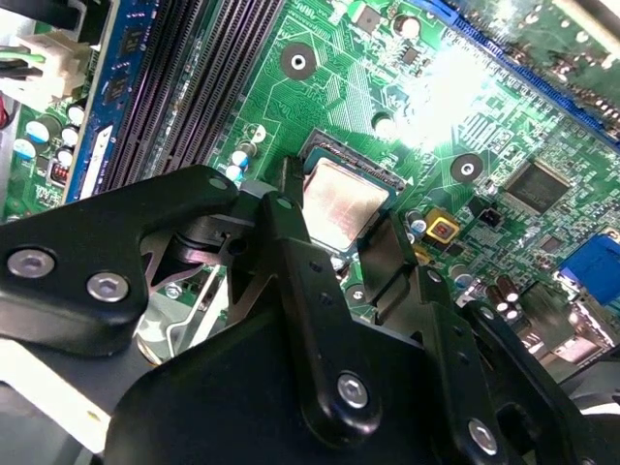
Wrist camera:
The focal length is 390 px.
Question: Which is farther from the spot the photo was taken from, point (308, 402) or point (373, 344)?
A: point (308, 402)
B: point (373, 344)
Answer: B

Question: What's the distance between point (373, 344) and point (594, 55)?
A: 3.3 cm
B: 4.8 cm
C: 2.3 cm
D: 7.0 cm
Answer: D

Question: How far back from the lens is point (87, 261)?
A: 6.9 cm
B: 10.1 cm
Answer: A

